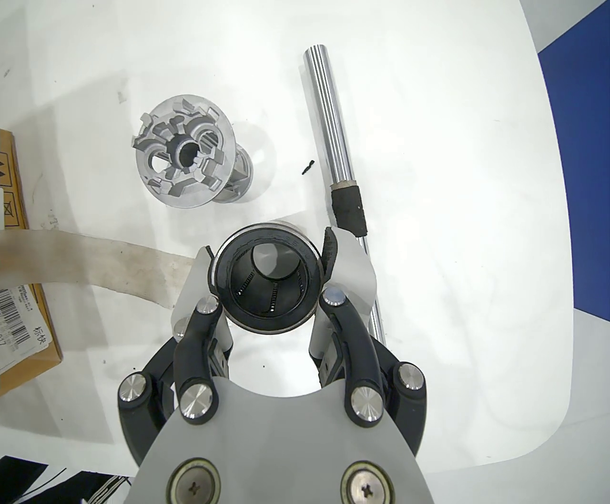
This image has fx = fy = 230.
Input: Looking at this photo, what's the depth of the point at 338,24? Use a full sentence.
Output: The depth of the point at 338,24 is 67.6 cm.
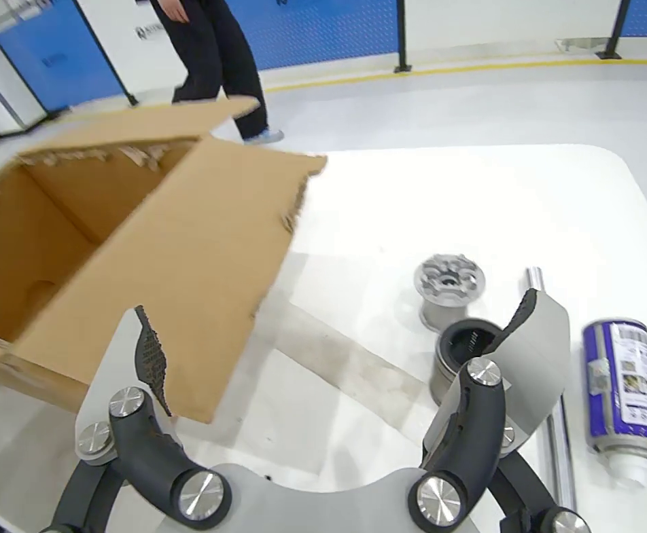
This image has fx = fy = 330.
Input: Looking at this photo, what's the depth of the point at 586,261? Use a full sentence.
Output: The depth of the point at 586,261 is 31.8 cm.
